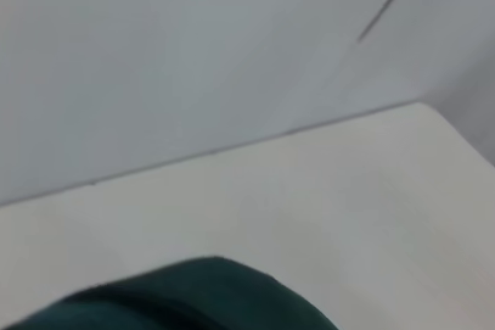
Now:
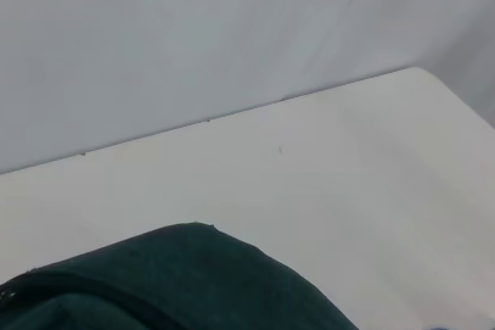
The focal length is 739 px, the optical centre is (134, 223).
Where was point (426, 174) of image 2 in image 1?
[424, 210]
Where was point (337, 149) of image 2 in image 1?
[339, 183]
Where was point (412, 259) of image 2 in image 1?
[406, 294]
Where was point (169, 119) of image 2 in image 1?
[179, 152]
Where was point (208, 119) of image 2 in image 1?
[216, 151]
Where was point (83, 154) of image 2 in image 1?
[96, 182]
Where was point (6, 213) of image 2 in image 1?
[22, 239]
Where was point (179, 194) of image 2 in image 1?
[185, 224]
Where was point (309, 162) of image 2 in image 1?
[311, 195]
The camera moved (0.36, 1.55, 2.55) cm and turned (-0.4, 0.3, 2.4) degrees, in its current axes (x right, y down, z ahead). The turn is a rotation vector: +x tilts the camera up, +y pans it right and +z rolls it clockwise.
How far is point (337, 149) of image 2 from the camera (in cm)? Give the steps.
Same point in image 1: (339, 183)
Lens distortion: small
With the camera's turn undone = (339, 183) rotated by (0.4, -0.3, -2.4) degrees = (333, 169)
Shift in y = 169 − 149 = 20 px
Pixels from centre = 169 − 223 = -54 px
Depth = (focal length × move down − pixels from centre × move ahead) / shift = (739 × 1.55 − (-54) × 2.55) / 20 = (1145.45 − (-137.7)) / 20 = 1283.15 / 20 = 64.2 cm
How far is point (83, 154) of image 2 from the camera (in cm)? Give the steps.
Same point in image 1: (96, 182)
Lens distortion: small
With the camera's turn undone = (96, 182) rotated by (0.4, -0.3, -2.4) degrees = (90, 179)
Shift in y = 179 − 154 = 25 px
Pixels from centre = 179 − 223 = -44 px
Depth = (focal length × move down − pixels from centre × move ahead) / shift = (739 × 1.55 − (-44) × 2.55) / 25 = (1145.45 − (-112.2)) / 25 = 1257.65 / 25 = 50.3 cm
